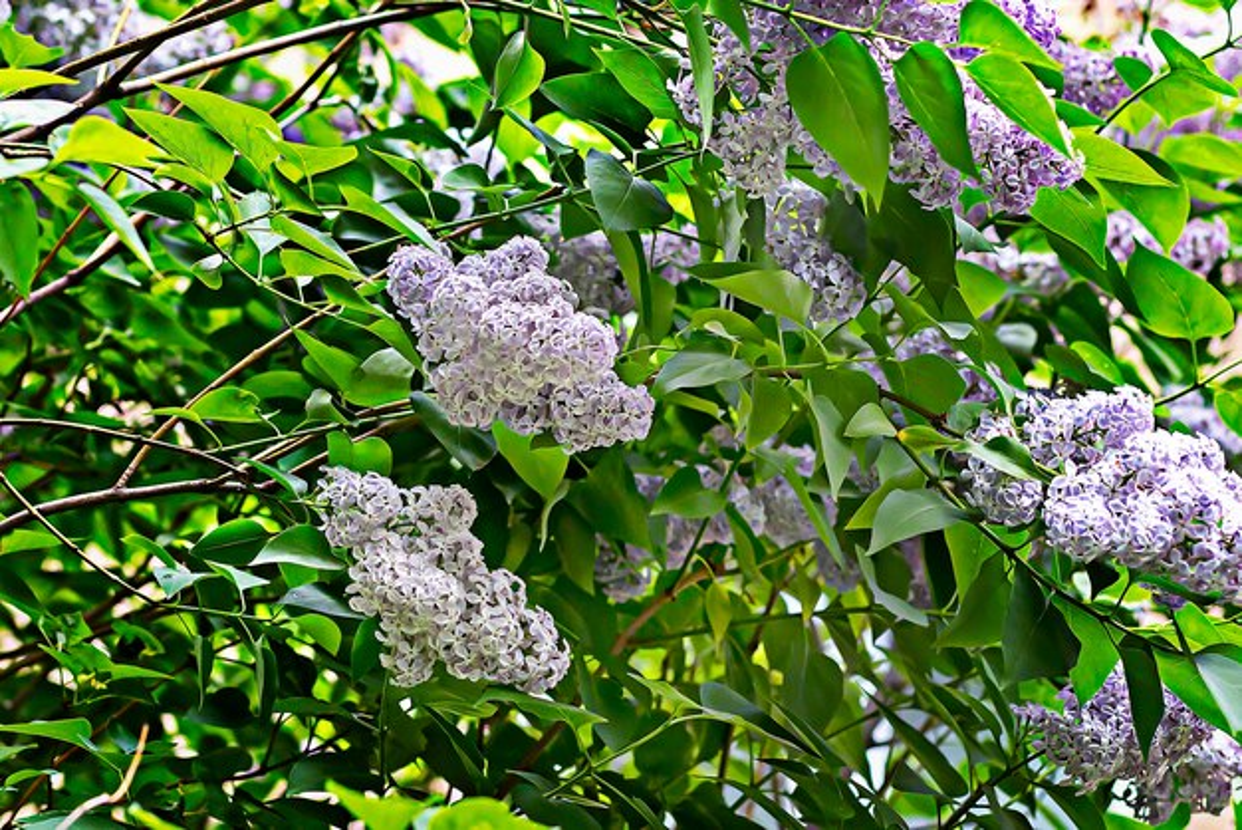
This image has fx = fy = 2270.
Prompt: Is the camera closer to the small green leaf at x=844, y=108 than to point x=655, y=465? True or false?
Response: True.

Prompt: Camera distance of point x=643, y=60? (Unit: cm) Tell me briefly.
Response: In this image, the depth of point x=643, y=60 is roughly 122.6cm.

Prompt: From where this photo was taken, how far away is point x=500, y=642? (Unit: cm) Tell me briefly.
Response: Along the camera's viewing axis, point x=500, y=642 is 116.0cm out.

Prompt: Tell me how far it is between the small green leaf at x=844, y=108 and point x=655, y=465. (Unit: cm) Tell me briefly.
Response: The estimated distance from point x=655, y=465 to the small green leaf at x=844, y=108 is 45.8cm.

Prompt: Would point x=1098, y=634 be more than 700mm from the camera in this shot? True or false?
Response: True.

